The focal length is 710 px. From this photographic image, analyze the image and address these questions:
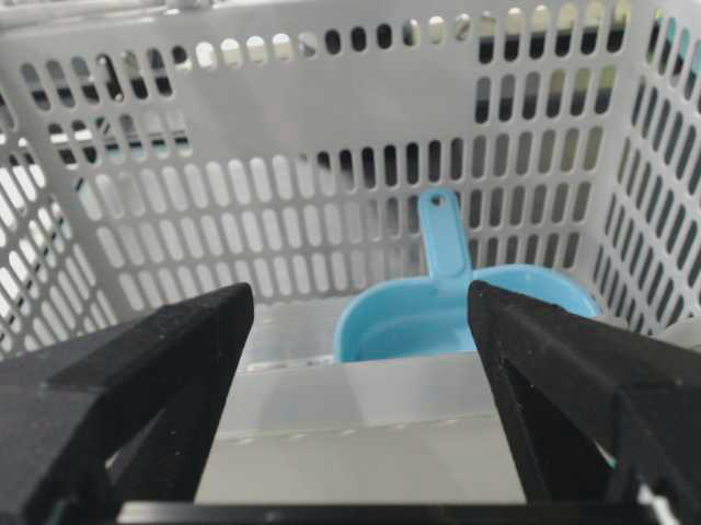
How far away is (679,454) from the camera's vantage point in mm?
78

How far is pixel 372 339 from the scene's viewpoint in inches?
16.31

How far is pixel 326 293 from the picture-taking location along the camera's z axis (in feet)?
1.699

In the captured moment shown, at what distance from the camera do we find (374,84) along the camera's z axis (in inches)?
16.98

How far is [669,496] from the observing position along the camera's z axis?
0.078 meters

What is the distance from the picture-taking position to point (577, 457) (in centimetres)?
11.9

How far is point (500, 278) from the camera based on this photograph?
42.0 centimetres

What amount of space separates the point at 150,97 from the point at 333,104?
0.365 ft

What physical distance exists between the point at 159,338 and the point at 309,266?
398mm

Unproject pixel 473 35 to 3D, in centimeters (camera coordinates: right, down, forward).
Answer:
(7.3, -13.7, 40.9)

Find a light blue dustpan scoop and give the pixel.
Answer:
(460, 318)

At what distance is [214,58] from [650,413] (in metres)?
0.379

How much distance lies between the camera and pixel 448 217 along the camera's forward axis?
1.423 feet

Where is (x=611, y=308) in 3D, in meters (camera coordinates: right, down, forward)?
(0.181, 0.025, 0.486)

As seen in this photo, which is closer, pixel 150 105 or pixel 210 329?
pixel 210 329

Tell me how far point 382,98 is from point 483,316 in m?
0.319

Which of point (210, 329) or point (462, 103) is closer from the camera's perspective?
point (210, 329)

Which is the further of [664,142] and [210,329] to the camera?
[664,142]
